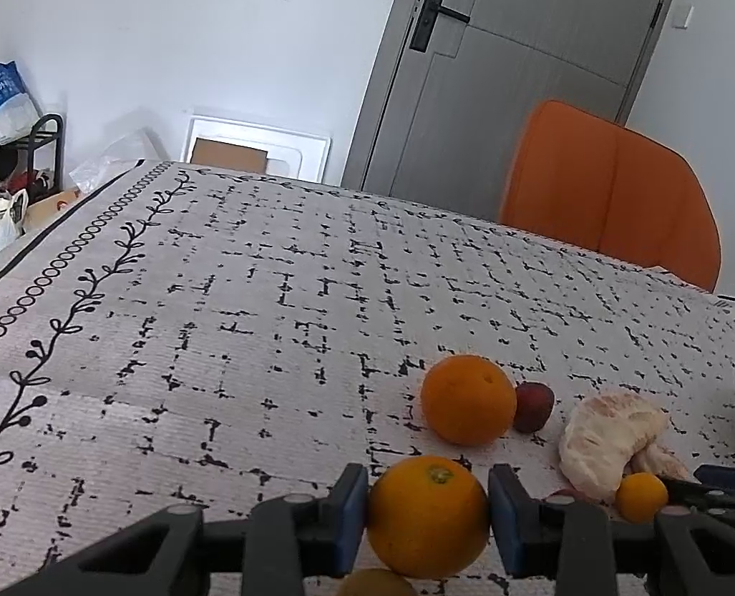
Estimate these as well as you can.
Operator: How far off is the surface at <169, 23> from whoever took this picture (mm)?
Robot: Approximately 1451 mm.
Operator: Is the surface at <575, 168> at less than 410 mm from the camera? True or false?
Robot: False.
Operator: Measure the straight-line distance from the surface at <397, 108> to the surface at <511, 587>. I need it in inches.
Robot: 64.1 in
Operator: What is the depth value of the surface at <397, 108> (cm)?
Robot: 163.1 cm, roughly.
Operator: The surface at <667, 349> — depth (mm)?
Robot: About 390 mm.
